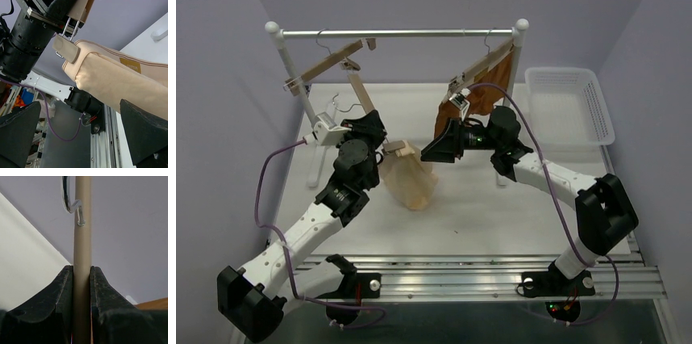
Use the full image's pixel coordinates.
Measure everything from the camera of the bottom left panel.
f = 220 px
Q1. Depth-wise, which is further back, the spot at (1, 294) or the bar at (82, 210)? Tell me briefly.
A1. I think the spot at (1, 294).

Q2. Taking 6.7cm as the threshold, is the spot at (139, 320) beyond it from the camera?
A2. No.

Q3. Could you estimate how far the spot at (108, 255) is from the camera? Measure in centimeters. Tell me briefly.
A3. Around 72.5cm.

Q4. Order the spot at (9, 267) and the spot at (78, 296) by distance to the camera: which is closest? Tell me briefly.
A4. Looks like the spot at (78, 296).

